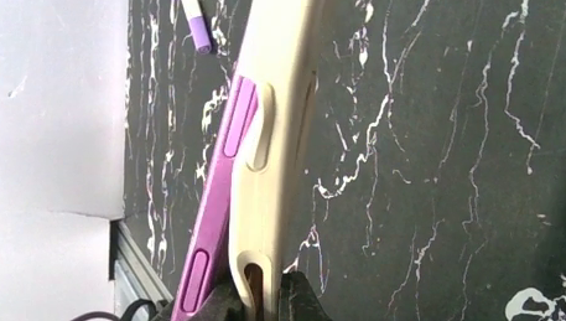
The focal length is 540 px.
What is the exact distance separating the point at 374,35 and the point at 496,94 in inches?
3.21

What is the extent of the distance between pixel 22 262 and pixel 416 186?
61.0 cm

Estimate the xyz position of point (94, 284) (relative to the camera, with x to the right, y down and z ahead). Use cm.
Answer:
(-26.8, 17.6, 75.2)

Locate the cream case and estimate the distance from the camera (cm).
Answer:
(280, 102), 11.1 cm

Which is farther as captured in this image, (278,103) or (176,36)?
(176,36)

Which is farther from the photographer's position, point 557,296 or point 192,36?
point 192,36

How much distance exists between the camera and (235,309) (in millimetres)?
110

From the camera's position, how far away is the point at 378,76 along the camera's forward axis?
276 mm

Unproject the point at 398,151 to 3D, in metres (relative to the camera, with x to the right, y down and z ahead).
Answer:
(0.056, -0.004, 0.264)

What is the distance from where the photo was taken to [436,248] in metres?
0.242

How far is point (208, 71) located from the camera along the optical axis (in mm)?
455

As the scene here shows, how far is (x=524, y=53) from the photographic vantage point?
205mm

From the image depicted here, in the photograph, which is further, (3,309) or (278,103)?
(3,309)

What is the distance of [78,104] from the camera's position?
0.679 m

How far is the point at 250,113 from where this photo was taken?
111 mm

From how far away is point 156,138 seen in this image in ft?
1.906

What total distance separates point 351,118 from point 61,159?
0.502 metres

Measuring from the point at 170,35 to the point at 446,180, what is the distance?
368 mm
